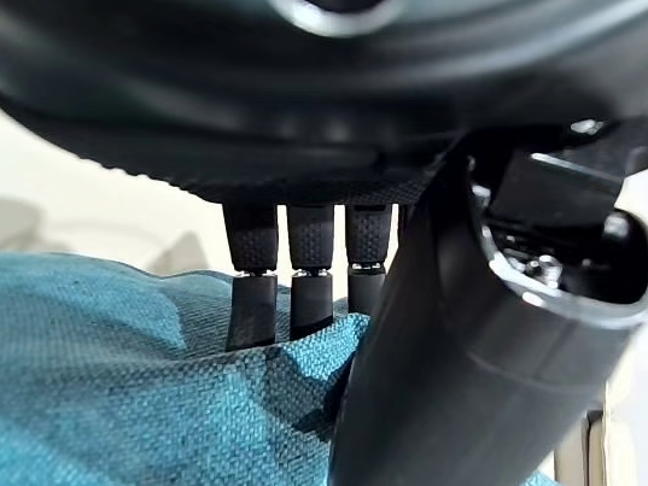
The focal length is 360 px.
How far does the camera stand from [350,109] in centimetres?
6.1

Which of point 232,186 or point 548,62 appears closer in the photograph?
point 548,62

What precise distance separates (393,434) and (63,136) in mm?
91

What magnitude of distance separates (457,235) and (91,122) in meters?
0.067

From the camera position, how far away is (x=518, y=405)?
0.209ft

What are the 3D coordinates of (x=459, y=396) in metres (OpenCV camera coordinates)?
(0.025, 0.029, 0.067)

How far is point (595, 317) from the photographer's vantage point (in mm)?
53

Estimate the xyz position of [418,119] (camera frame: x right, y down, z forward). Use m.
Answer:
(0.016, -0.021, 0.061)

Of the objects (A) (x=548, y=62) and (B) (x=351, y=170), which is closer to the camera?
(A) (x=548, y=62)

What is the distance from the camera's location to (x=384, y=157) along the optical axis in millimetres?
70

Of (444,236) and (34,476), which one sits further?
(34,476)

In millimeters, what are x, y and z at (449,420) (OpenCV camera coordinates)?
(25, 35, 70)

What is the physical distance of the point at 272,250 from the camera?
0.125 metres

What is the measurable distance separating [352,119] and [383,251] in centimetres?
7.6

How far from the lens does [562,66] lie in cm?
5.1

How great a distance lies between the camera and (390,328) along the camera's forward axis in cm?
8.0

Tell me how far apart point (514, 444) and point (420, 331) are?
29 mm

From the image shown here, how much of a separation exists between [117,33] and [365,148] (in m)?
0.041

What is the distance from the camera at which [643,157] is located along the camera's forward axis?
0.202 feet

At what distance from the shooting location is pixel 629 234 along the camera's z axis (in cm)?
6.4

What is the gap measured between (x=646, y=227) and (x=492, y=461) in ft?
0.180
